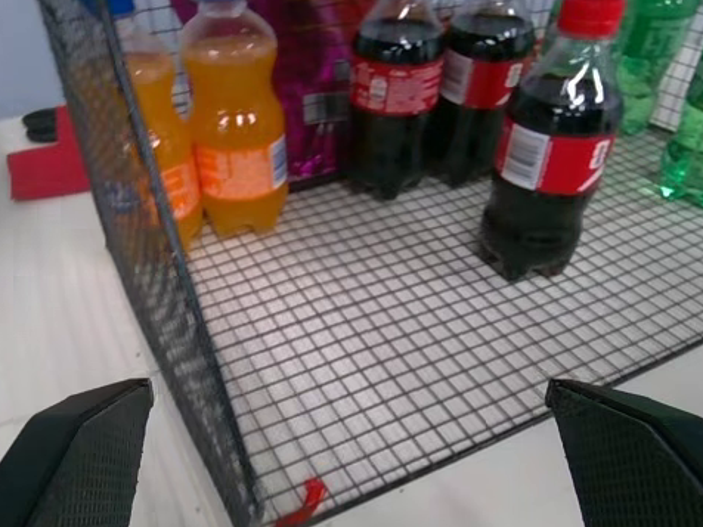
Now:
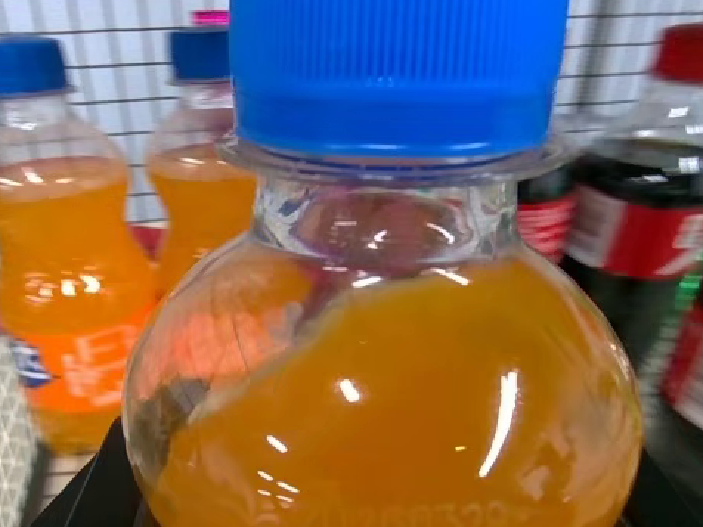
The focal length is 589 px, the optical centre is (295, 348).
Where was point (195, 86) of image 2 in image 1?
[211, 1]
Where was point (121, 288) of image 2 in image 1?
[173, 142]
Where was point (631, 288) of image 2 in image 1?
[482, 115]
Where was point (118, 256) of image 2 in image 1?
[169, 120]
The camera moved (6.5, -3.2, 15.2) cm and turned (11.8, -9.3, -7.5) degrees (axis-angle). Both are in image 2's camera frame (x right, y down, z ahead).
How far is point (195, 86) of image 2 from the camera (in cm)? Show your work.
Same point in image 1: (211, 1)
Lens distortion: small
Corrected for the turn = (211, 1) rotated by (-11.8, 9.3, 7.5) degrees = (345, 148)
Parallax in x = 345 - 195 = 150 px
Pixels from centre = 345 - 295 = 50 px
Depth = (focal length * move right - pixels from centre * move ahead) / parallax = (589 * 6.5 - 50 * 15.2) / 150 = (3828.5 - 760) / 150 = 3068.5 / 150 = 20.5 cm
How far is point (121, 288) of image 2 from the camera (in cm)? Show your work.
Same point in image 1: (173, 142)
Lens distortion: small
Corrected for the turn = (173, 142) rotated by (-11.8, 9.3, 7.5) degrees = (292, 266)
Parallax in x = 292 - 121 = 171 px
Pixels from centre = 292 - 295 = -3 px
Depth = (focal length * move right - pixels from centre * move ahead) / parallax = (589 * 6.5 - (-3) * 15.2) / 171 = (3828.5 - (-45.6)) / 171 = 3874.1 / 171 = 22.7 cm
